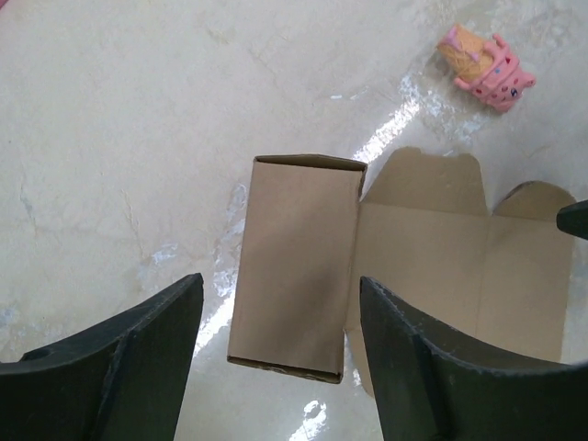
Which is nearest the camera out of the small pink ice-cream toy at pixel column 489, row 71 and the cardboard at pixel column 300, row 222?
Answer:
cardboard
How wide does the cardboard at pixel column 300, row 222 measure in centimeters? Number only.
Answer:
5.7
How long is the cardboard at pixel column 300, row 222, measured along its longest visible side in centimeters? Number only.
Answer:
11.3
